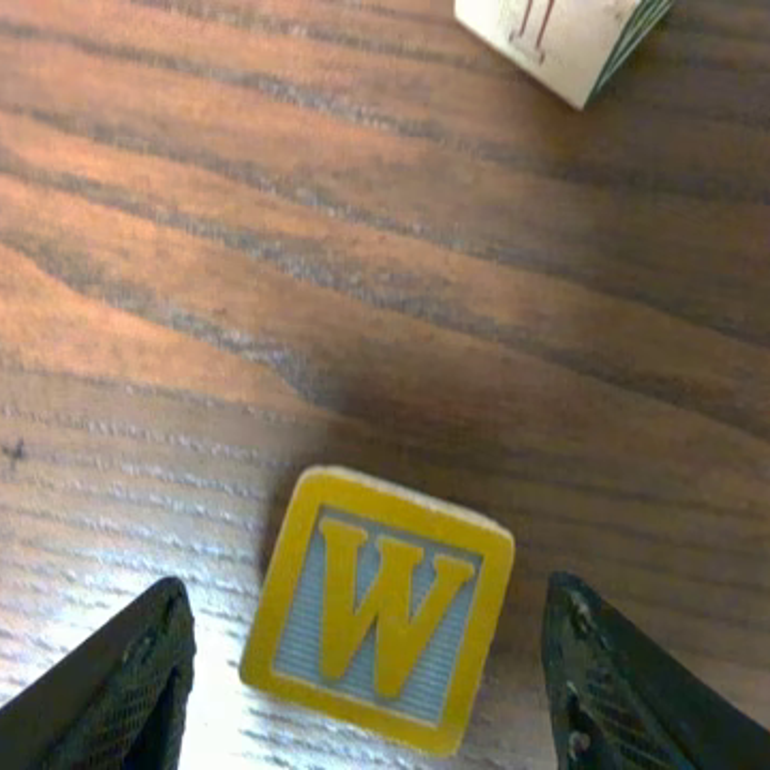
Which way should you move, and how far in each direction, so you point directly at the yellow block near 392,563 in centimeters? Adjust 0.5 centimeters right and 1.3 centimeters up.
